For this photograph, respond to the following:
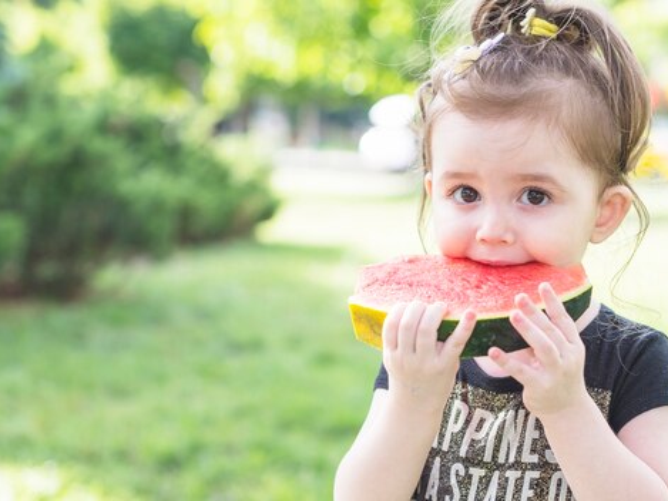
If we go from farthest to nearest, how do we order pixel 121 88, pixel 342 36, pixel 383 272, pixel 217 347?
pixel 342 36 → pixel 121 88 → pixel 217 347 → pixel 383 272

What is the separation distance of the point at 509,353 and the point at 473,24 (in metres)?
0.78

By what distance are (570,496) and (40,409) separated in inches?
160

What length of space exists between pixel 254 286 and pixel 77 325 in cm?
251

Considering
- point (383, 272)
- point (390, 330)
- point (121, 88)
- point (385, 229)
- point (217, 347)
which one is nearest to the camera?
point (390, 330)

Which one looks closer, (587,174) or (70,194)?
(587,174)

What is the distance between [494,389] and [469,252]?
274 millimetres

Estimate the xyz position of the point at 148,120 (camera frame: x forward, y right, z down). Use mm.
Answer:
(12072, -2206, -1553)

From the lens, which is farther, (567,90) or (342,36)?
(342,36)

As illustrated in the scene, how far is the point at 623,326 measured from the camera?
2072 millimetres

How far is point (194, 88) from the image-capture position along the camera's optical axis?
28.0 metres

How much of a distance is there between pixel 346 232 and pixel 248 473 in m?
10.8

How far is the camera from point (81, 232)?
8386 mm

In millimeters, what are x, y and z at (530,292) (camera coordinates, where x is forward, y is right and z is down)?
(1911, 367, 78)

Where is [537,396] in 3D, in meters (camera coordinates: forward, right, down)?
(1.74, 0.35, 0.25)

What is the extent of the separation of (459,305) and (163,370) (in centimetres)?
472

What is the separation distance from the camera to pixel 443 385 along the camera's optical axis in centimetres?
179

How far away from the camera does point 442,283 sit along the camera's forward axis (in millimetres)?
2028

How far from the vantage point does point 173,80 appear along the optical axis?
91.7 feet

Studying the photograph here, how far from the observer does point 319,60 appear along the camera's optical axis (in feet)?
74.9

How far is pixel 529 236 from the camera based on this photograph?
1.91 meters

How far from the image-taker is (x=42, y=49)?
11364 mm

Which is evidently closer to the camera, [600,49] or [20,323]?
[600,49]
